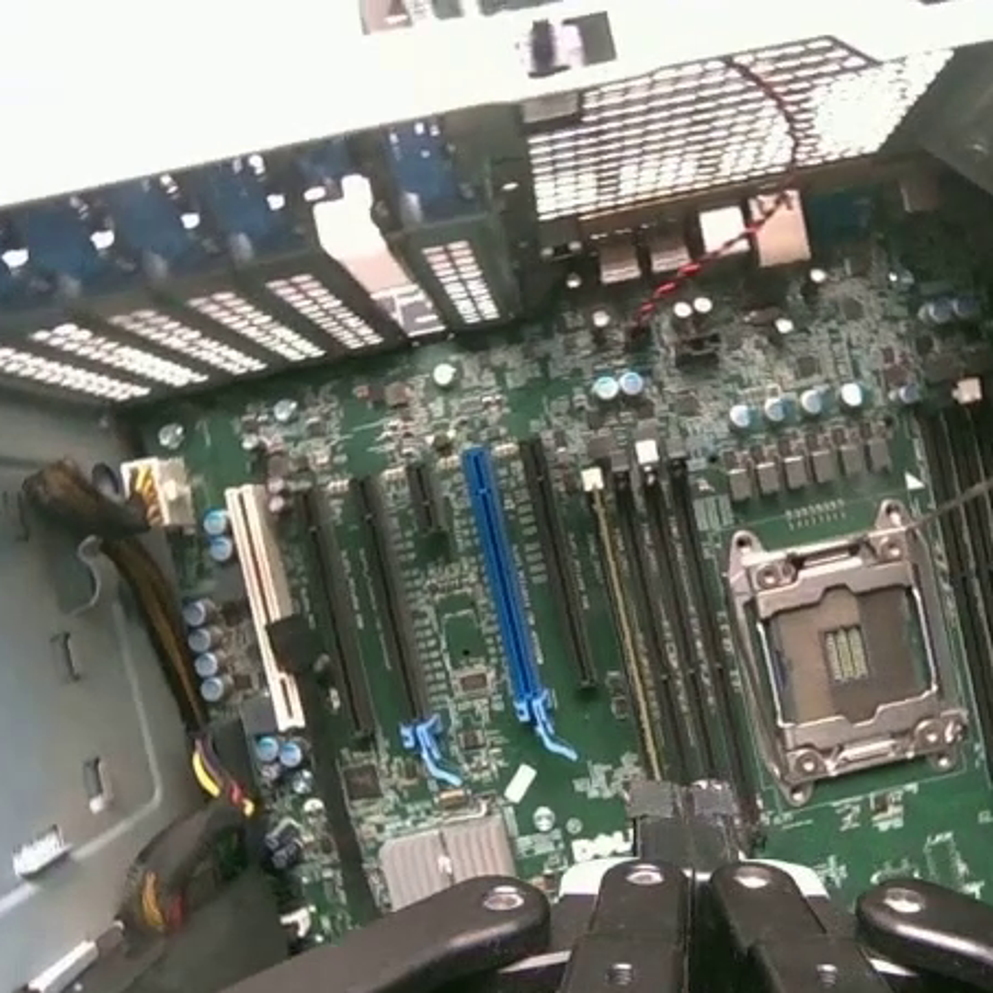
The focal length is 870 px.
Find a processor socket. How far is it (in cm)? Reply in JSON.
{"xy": [840, 630], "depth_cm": 31.6}
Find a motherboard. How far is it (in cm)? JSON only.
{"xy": [728, 535], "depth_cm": 31.7}
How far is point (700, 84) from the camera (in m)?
0.207
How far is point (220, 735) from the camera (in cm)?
29.3
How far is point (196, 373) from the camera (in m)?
0.287
